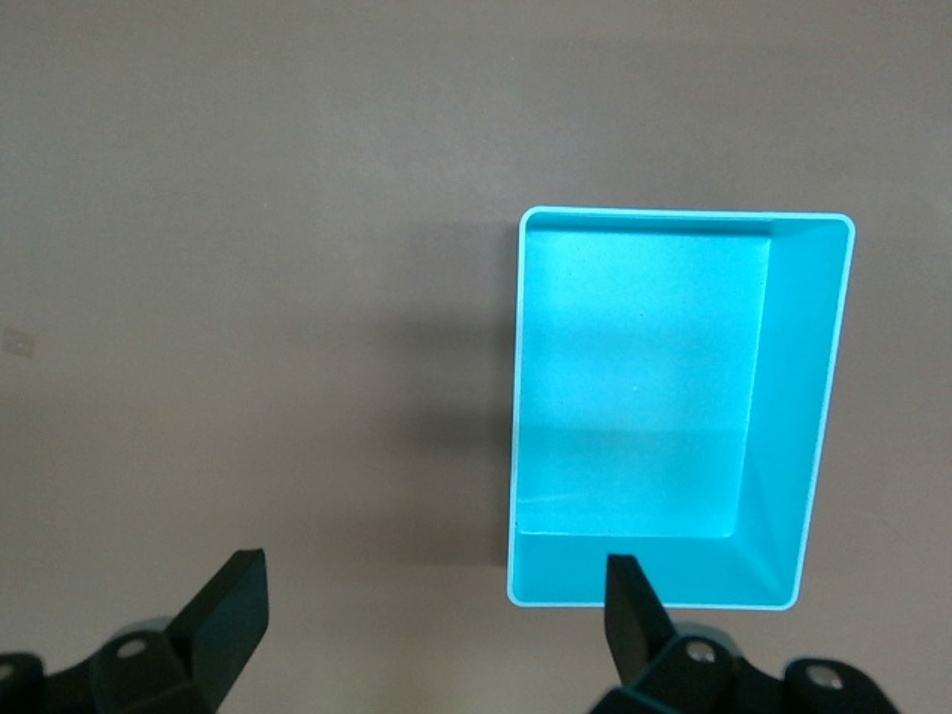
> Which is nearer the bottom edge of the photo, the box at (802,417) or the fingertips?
The fingertips.
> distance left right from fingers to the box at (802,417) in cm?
Right 26.9 cm.
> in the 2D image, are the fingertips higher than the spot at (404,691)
Yes.
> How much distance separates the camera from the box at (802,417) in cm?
Approx. 45.3 cm.
